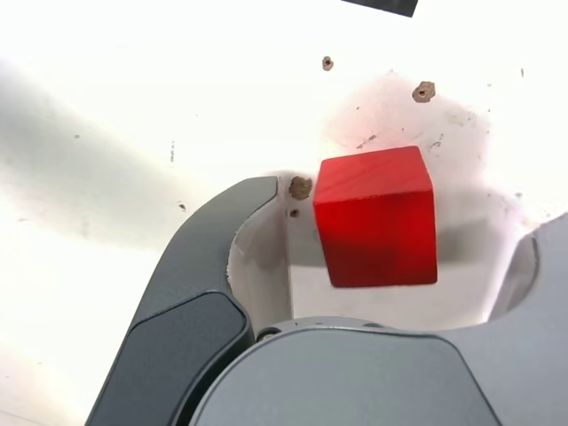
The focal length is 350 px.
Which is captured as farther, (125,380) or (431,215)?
(431,215)

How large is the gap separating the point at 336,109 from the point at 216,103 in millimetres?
52

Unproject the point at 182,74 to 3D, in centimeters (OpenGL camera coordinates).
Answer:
(-4.2, 5.9, -14.6)

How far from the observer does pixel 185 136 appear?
16.1cm

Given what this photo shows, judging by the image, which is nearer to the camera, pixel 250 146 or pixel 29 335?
pixel 250 146

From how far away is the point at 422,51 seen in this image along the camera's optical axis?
124mm

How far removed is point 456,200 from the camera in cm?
15.1

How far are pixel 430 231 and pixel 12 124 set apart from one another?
0.205m

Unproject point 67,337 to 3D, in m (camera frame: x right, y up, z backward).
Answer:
(-0.171, -0.099, -0.274)

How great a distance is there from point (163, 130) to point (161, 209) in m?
0.045

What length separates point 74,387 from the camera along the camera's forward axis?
317 millimetres

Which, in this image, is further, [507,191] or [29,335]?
[29,335]

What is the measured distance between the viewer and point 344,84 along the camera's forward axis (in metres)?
0.136

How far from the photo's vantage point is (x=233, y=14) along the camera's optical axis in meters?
0.130

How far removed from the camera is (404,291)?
182 mm

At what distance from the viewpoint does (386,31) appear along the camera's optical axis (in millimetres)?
124

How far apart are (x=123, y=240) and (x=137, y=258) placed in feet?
0.047

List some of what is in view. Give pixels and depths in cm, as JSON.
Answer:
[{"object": "red cube", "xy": [376, 216], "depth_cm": 11.4}]
